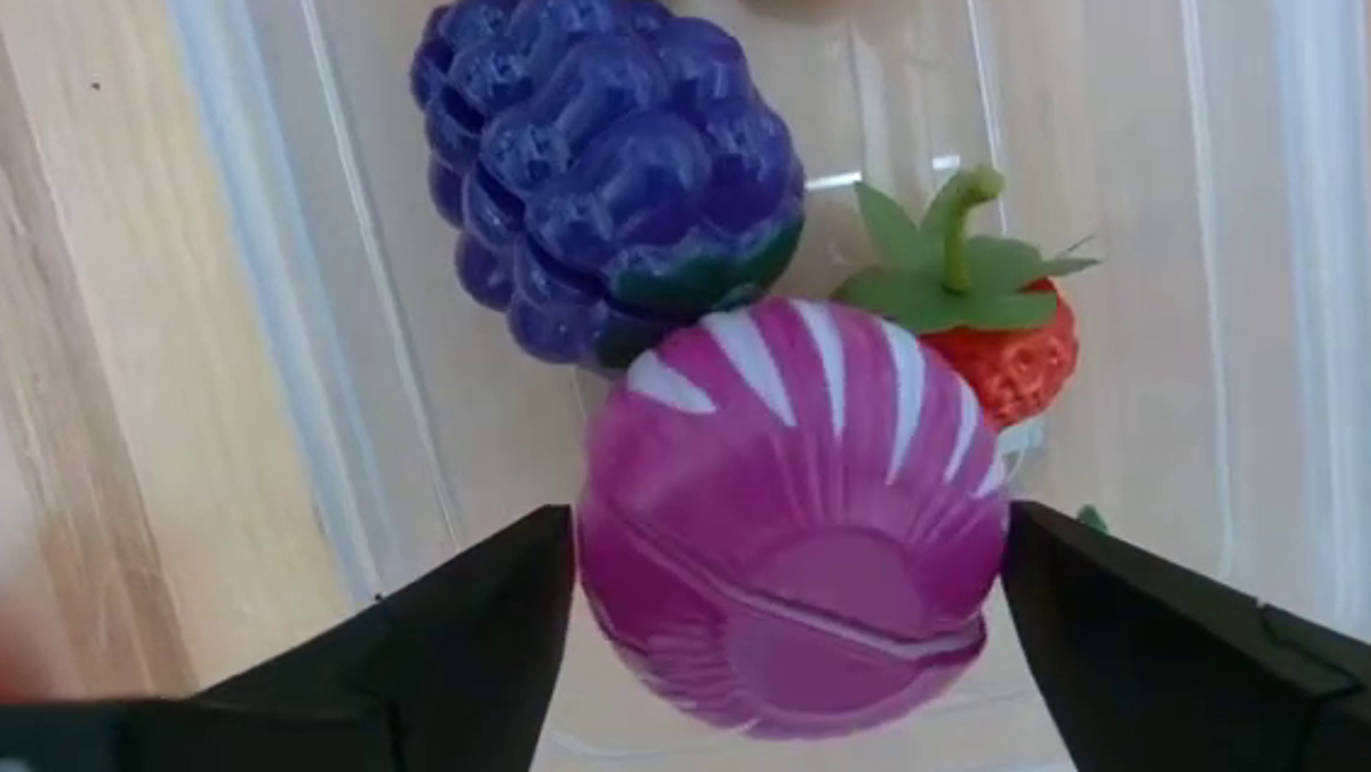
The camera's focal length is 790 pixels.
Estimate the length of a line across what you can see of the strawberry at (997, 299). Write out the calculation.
True size ≈ 4.5 cm
Opposite edges: (858, 190), (1075, 359)
Size in the image = √((1075 − 858)² + (359 − 190)²) = 275 px
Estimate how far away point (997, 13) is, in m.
0.131
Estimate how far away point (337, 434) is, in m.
0.146
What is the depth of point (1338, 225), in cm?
13.6
